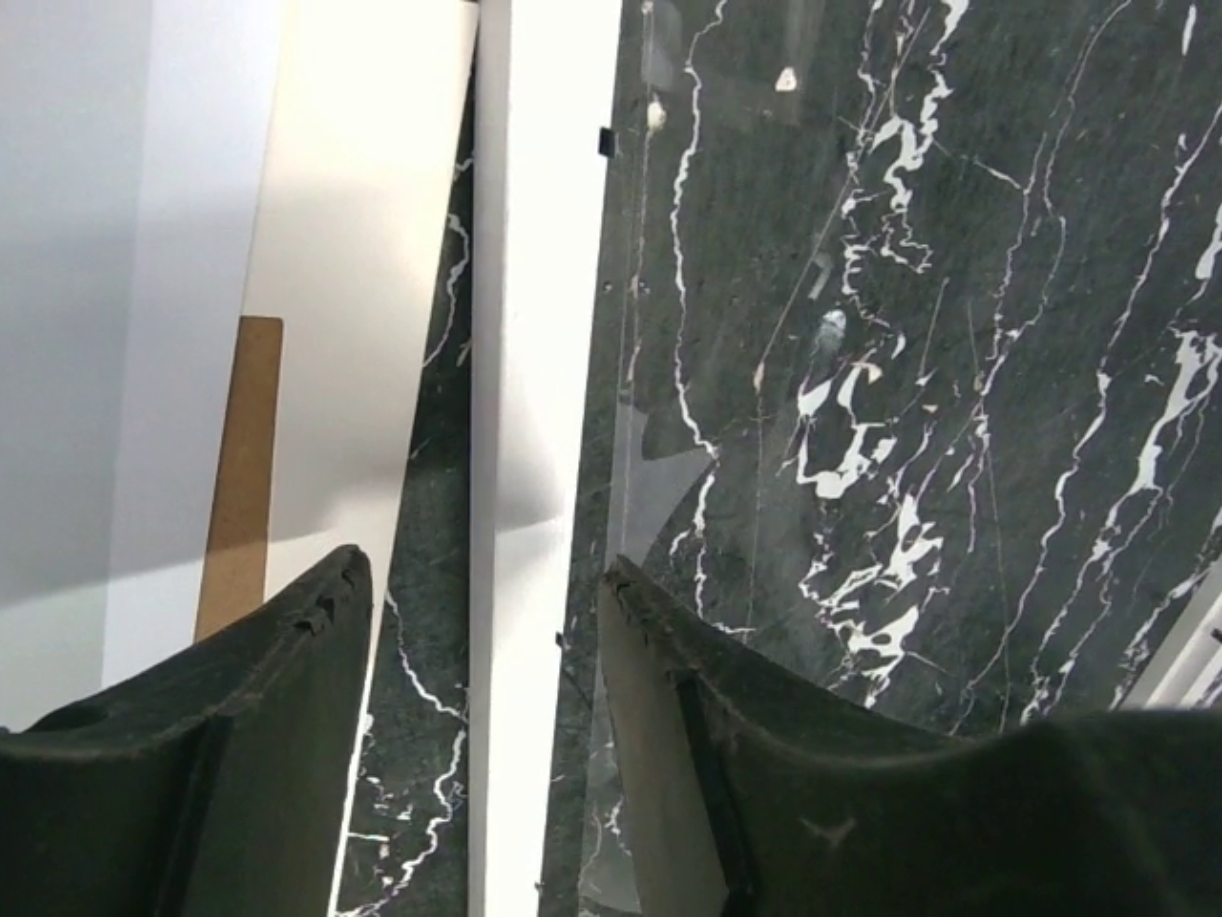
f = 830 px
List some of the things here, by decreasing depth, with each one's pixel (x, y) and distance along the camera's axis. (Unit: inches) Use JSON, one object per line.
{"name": "brown strip", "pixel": [233, 585], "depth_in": 6.2}
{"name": "cream board", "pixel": [337, 239], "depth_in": 5.0}
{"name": "white rectangular bar", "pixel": [547, 67], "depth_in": 4.9}
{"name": "white panel", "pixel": [212, 63], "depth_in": 4.3}

